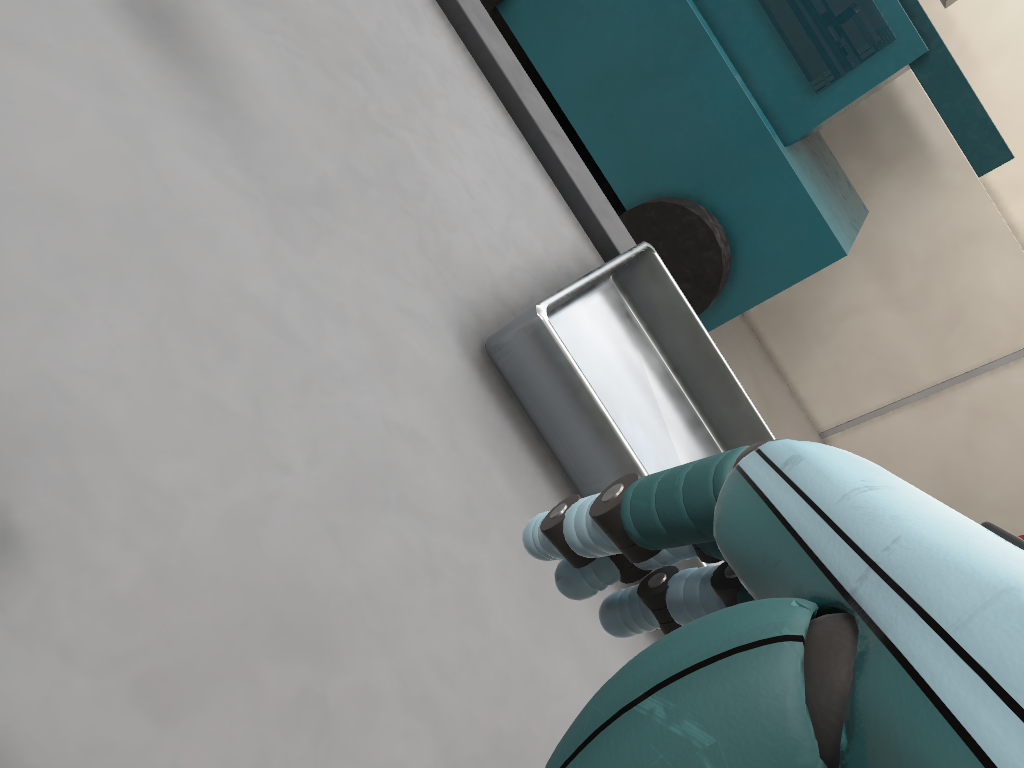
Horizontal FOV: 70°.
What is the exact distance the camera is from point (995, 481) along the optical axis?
130.96 inches

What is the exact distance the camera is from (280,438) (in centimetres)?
38.9

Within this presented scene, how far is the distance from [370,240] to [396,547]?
0.218 m

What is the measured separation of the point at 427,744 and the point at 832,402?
3551 mm

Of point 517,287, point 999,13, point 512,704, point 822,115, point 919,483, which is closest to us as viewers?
point 512,704

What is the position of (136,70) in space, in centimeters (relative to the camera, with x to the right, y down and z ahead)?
(-21.9, -18.3, 42.9)

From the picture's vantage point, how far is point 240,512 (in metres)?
0.355

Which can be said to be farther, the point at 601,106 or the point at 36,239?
the point at 601,106

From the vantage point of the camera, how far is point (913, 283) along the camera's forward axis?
126.23 inches

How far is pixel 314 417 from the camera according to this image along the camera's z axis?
1.348 feet

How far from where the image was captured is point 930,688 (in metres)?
0.060

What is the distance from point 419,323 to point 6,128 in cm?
25.1

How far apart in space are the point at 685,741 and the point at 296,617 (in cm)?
31.3

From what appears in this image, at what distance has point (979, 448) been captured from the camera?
331.0 centimetres

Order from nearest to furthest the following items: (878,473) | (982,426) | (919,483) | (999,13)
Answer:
1. (878,473)
2. (999,13)
3. (982,426)
4. (919,483)

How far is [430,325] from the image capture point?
0.518m

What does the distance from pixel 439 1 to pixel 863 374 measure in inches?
126.18

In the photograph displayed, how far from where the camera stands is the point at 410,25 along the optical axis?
68.9cm

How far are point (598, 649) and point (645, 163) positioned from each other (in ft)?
7.589

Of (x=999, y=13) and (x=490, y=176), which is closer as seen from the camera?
(x=490, y=176)

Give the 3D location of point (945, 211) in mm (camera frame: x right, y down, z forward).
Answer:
(1799, -716, 3058)

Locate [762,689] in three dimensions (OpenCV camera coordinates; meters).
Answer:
(0.024, 0.030, 0.071)
